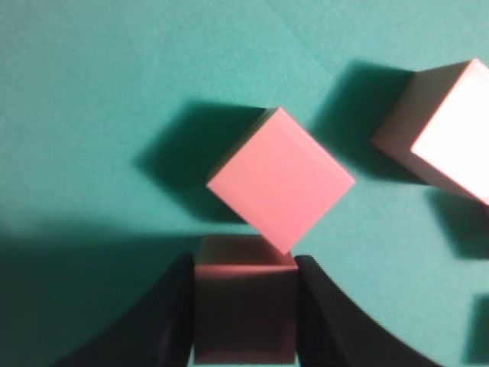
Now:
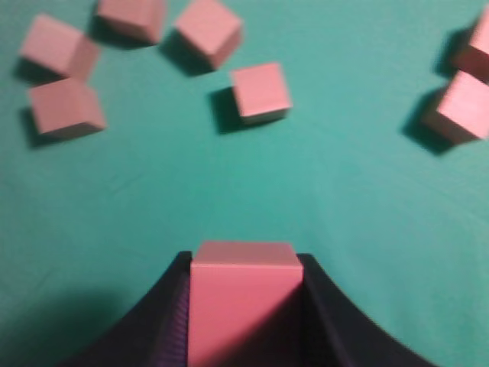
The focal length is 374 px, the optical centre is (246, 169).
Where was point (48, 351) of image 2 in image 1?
out of view
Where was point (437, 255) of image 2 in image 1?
out of view
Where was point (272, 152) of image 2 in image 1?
out of view
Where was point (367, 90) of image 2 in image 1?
out of view
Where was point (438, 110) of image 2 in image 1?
out of view
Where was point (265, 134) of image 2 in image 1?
out of view
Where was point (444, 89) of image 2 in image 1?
out of view
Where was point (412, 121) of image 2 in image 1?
out of view
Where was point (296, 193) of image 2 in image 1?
out of view
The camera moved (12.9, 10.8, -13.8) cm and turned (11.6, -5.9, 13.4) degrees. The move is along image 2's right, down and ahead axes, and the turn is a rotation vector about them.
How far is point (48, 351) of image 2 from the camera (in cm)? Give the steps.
Match in image 1: out of view, so can't triangulate
Depth by eye: about 25.7 cm
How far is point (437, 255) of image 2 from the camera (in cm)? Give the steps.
Match in image 1: out of view, so can't triangulate
Depth by eye: about 25.5 cm
